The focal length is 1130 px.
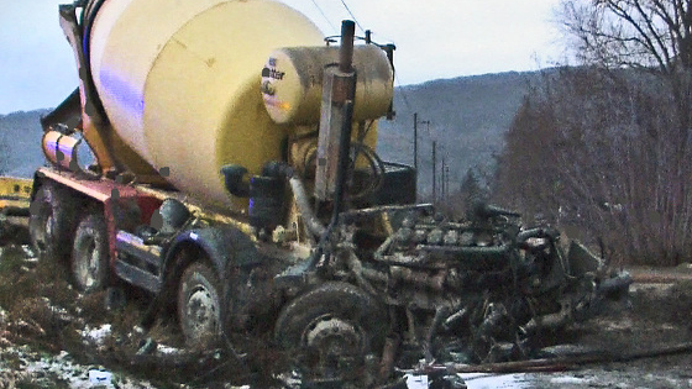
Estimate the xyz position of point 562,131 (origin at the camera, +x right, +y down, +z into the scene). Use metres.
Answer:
(2.25, -0.65, 11.68)

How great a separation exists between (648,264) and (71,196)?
863 centimetres

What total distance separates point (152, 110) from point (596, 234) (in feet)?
21.1

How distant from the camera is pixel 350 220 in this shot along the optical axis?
31.4 ft

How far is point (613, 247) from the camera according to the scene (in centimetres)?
1477

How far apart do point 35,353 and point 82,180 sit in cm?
479

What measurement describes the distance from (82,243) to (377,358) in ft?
16.5

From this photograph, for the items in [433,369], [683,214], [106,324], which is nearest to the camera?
[433,369]

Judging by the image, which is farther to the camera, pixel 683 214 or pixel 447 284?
pixel 683 214

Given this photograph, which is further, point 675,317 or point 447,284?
point 675,317

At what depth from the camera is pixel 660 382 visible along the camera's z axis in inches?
341

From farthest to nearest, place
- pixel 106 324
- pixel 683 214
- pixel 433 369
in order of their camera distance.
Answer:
pixel 683 214 → pixel 106 324 → pixel 433 369

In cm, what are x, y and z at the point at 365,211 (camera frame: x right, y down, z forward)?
(16, 15, 964)

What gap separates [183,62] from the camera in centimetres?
1072

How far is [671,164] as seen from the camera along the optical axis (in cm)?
1546

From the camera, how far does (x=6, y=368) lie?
722cm

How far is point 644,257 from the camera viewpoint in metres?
17.1

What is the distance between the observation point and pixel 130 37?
11702 millimetres

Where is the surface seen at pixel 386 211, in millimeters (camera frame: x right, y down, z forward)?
(347, 150, 9801)

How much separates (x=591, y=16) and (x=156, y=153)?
463cm

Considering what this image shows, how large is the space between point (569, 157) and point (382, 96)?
317 cm

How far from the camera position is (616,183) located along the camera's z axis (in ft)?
49.7

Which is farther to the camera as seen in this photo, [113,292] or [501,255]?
[113,292]
